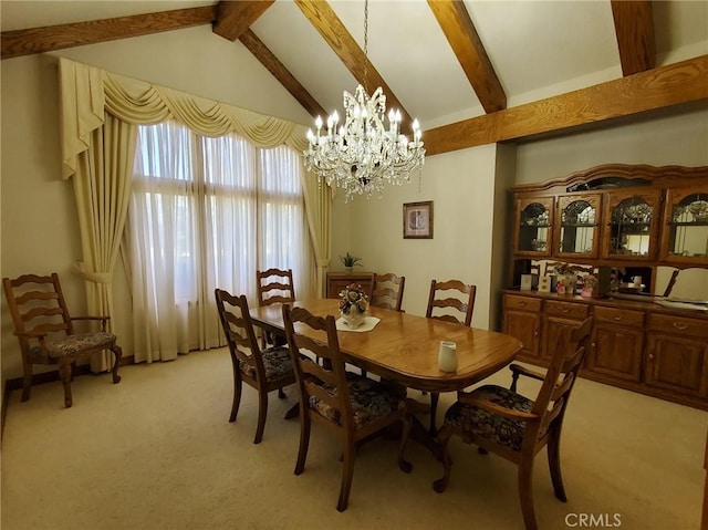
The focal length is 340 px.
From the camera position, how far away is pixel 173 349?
368 centimetres

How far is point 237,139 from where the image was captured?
4.05m

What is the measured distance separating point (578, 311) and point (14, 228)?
5102 millimetres

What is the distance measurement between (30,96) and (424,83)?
12.2 feet

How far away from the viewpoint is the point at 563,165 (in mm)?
3590

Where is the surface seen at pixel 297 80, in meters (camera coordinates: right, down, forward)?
(-0.76, -2.46, 4.48)

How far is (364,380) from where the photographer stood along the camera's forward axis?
2131 millimetres

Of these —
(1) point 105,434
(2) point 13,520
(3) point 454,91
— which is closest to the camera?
(2) point 13,520

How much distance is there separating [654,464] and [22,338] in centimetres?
455

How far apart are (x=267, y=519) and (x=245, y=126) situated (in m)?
3.81

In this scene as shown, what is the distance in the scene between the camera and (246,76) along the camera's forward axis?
4.16 m

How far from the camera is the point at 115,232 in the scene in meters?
3.24

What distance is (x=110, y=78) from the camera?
3.10m

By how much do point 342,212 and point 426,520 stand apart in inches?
169

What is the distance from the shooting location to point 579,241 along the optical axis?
3381 millimetres

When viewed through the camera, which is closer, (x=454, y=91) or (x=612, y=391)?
(x=612, y=391)

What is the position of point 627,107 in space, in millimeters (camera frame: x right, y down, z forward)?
(2279, -1308, 2803)

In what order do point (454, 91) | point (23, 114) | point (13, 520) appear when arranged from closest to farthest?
point (13, 520)
point (23, 114)
point (454, 91)

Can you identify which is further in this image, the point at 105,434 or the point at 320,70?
the point at 320,70

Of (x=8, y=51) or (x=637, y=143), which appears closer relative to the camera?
(x=8, y=51)

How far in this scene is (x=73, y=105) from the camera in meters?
2.91

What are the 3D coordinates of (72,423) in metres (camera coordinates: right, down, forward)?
(-2.03, 1.14, 2.42)

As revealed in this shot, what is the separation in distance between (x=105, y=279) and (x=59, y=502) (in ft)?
6.63
